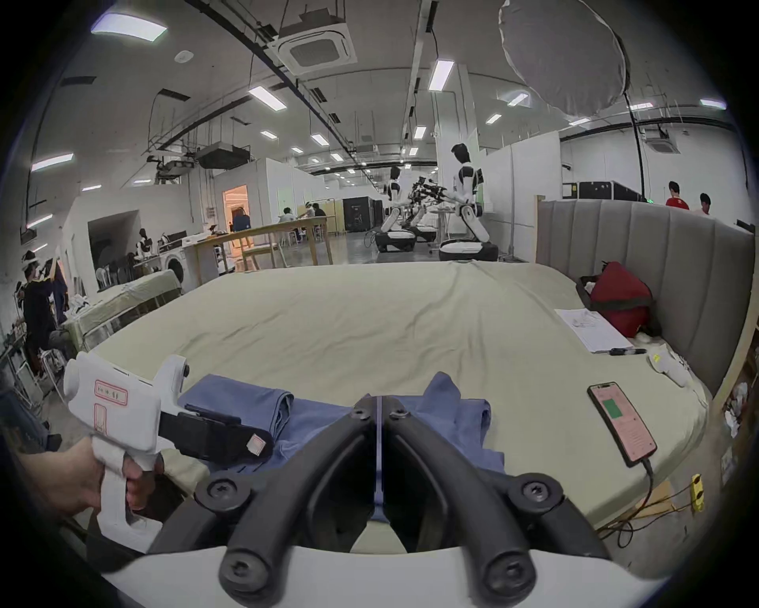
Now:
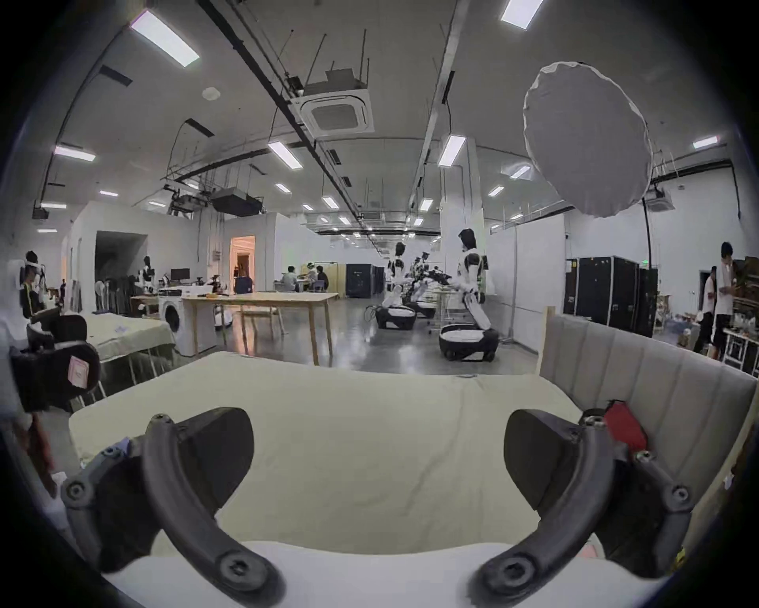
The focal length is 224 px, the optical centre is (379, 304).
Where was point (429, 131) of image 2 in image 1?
[416, 59]
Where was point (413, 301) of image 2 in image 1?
[412, 226]
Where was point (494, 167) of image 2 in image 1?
[489, 93]
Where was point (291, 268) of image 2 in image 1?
[287, 210]
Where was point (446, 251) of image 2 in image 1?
[442, 176]
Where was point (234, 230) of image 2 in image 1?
[225, 183]
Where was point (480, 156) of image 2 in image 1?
[473, 82]
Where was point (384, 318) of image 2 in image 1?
[384, 242]
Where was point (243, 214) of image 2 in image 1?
[232, 166]
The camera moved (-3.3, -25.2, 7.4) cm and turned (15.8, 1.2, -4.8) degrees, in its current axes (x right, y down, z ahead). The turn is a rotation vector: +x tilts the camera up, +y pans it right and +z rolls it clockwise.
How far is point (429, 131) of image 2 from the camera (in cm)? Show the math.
Same point in image 1: (416, 59)
Lens distortion: too large to triangulate
Depth ~ 387.2 cm
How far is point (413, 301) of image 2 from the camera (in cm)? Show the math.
Same point in image 1: (412, 226)
Lens distortion: small
Corrected for the turn = (412, 226) rotated by (-15.8, -1.2, 4.8) degrees = (409, 293)
Parallax in y = 293 - 301 = -8 px, too small to triangulate
Depth ~ 508.6 cm
